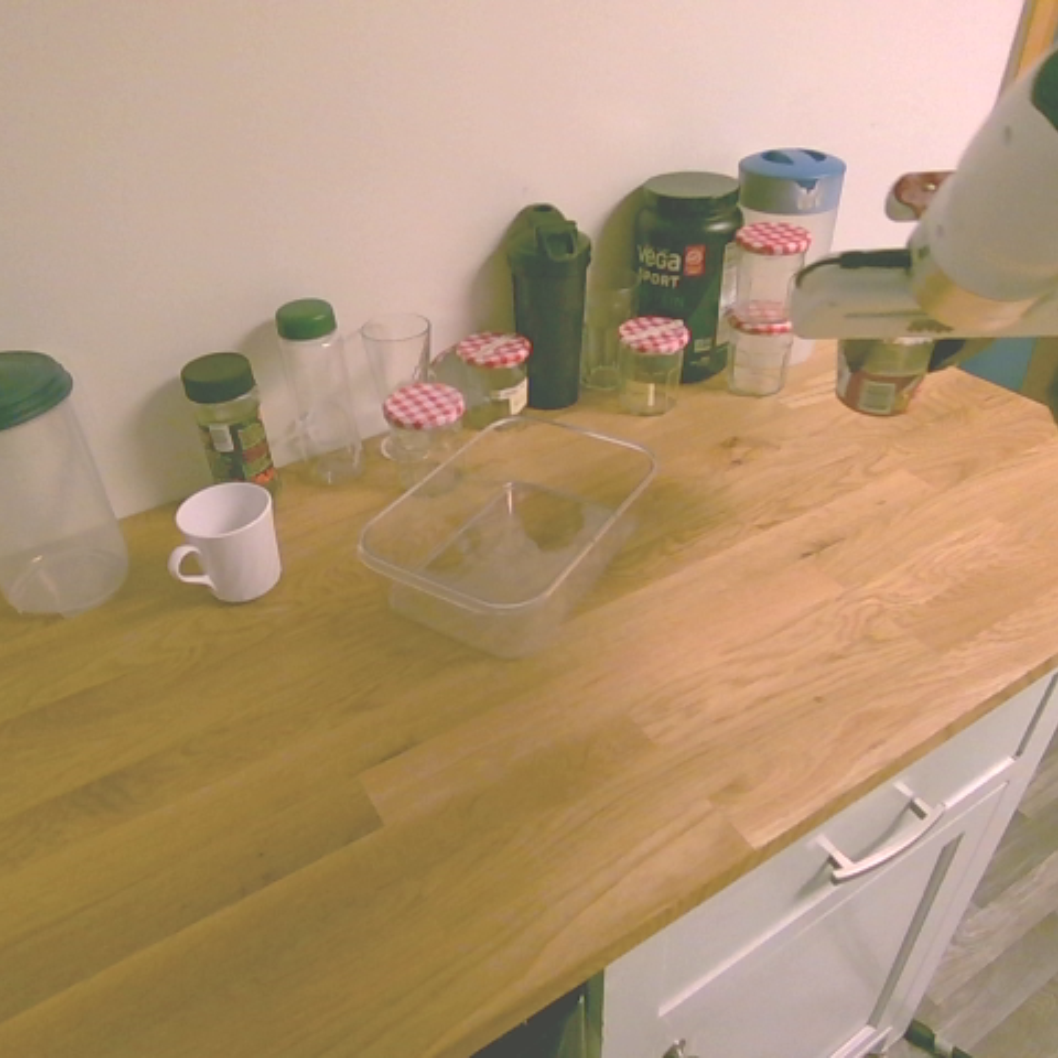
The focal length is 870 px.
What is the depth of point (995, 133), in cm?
39.7
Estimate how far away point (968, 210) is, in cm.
42.9
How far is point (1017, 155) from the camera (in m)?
0.387
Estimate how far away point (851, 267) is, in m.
0.534
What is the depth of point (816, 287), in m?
0.553
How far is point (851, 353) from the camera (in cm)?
65.7
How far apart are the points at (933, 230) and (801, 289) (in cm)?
9.9
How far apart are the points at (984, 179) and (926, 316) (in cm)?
12.4
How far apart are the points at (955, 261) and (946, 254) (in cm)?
0.6
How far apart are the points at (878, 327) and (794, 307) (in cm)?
6.2
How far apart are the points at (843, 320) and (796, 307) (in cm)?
3.5
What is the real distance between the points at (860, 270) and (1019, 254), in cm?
11.2
